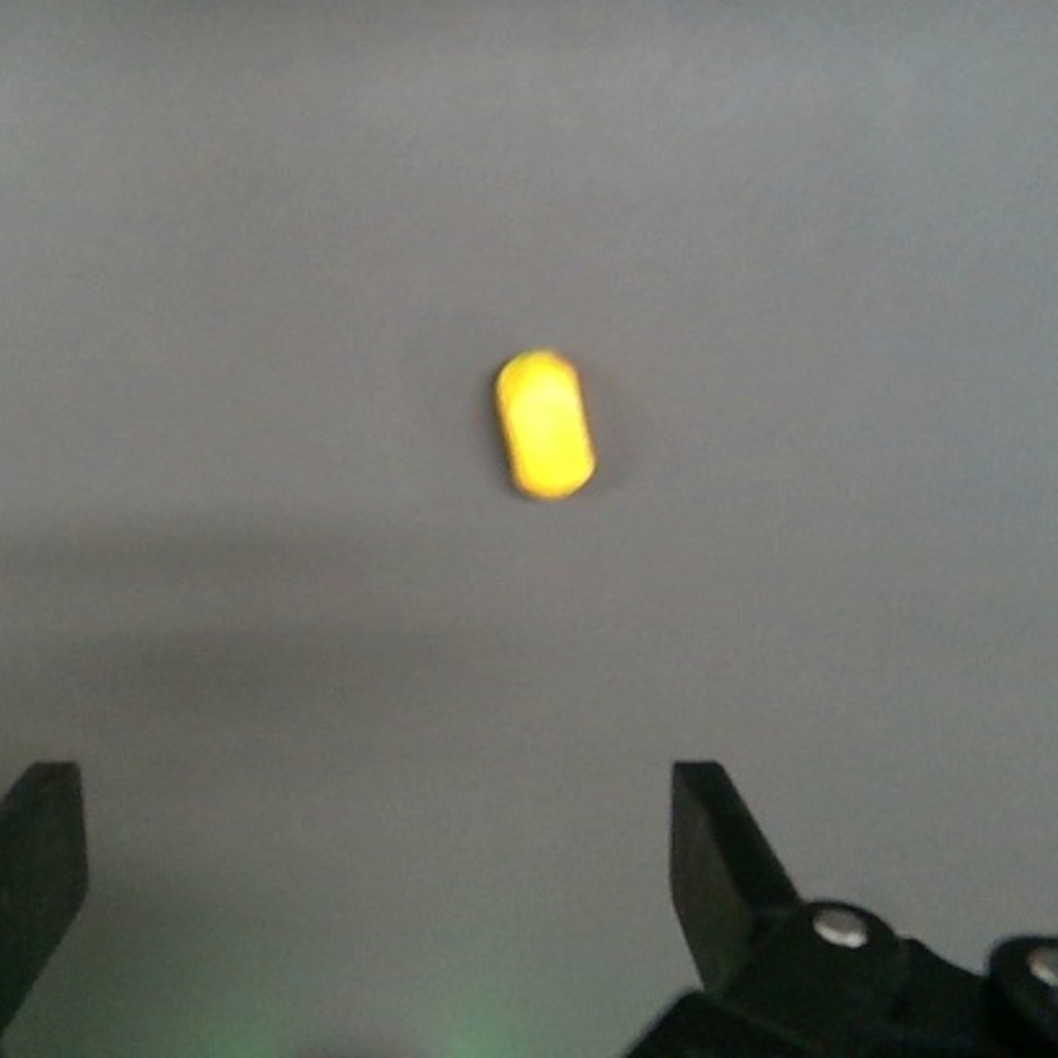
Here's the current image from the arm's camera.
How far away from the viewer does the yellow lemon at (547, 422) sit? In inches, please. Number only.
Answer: 21.2
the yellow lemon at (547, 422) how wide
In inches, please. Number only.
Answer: 1.8
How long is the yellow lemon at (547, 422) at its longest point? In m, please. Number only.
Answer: 0.083
